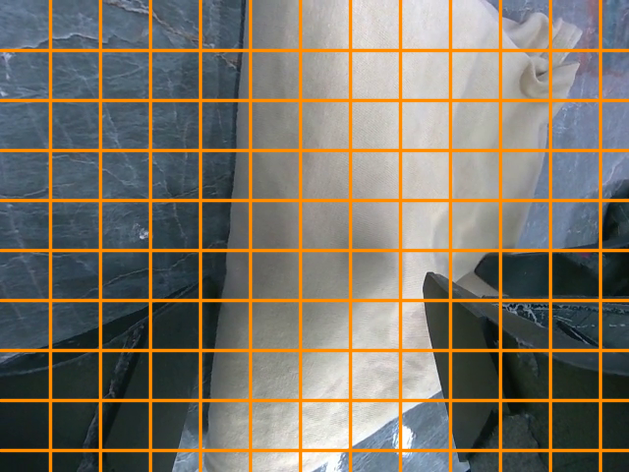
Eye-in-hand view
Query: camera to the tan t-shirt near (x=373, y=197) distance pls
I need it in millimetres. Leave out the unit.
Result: 152
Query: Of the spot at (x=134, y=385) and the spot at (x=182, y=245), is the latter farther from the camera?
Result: Yes.
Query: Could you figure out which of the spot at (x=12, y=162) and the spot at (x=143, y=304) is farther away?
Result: spot at (x=143, y=304)
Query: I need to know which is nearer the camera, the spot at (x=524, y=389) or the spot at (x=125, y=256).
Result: spot at (x=524, y=389)
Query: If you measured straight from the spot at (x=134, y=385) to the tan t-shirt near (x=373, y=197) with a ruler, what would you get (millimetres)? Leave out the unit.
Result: 103
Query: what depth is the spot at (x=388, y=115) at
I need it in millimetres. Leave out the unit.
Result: 149
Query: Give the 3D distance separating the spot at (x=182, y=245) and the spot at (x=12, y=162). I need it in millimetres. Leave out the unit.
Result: 56
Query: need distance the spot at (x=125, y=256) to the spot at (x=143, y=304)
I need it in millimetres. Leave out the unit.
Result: 19
